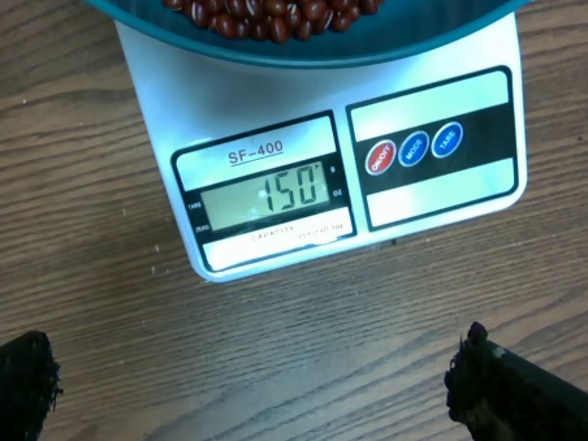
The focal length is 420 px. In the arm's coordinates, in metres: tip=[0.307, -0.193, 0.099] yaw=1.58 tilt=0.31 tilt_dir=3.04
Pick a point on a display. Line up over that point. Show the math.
Display: pixel (268, 194)
Spot straight below the gripper: (253, 253)
Offset right in the image ≈ 0.005 m
Offset up in the image ≈ 0.027 m
Image right, in the arm's axes = (cos(yaw), sin(yaw)) = (cos(1.58), sin(1.58)) = (-0.009, 1.000)
Image up, in the arm's axes = (-sin(yaw), cos(yaw)) = (-1.000, -0.009)
Move = offset right × image right + offset up × image up = 0.005 × (-0.009, 1.000) + 0.027 × (-1.000, -0.009) = (-0.027, 0.005) m
New position = tip + move = (0.307, -0.193) + (-0.027, 0.005) = (0.280, -0.188) m
Length of the move = √((-0.027)² + 0.005²) = 0.027 m
Lined up to begin with (within 0.02 m)? 0.027 ≥ 0.02, so no
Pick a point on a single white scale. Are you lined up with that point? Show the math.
Single white scale: pixel (431, 187)
Spot straight below the gripper: (253, 253)
Offset right in the image ≈ 0.076 m
Offset up in the image ≈ 0.030 m
Image right, in the arm's axes = (cos(yaw), sin(yaw)) = (cos(1.58), sin(1.58)) = (-0.009, 1.000)
Image up, in the arm's axes = (-sin(yaw), cos(yaw)) = (-1.000, -0.009)
Move = offset right × image right + offset up × image up = 0.076 × (-0.009, 1.000) + 0.030 × (-1.000, -0.009) = (-0.031, 0.076) m
New position = tip + move = (0.307, -0.193) + (-0.031, 0.076) = (0.276, -0.117) m
Length of the move = √((-0.031)² + 0.076²) = 0.082 m
Lined up (within 0.02 m)? 0.082 ≥ 0.02, so no
